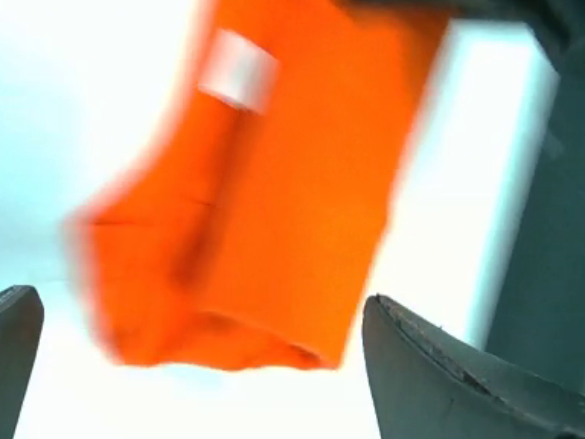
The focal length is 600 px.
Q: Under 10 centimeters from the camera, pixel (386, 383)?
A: No.
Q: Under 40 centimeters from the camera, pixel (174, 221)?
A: Yes.
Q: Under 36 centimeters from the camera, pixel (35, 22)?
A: Yes.
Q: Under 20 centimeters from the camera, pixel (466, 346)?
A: Yes.
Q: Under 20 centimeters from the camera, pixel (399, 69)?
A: No.
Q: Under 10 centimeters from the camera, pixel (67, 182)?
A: No.
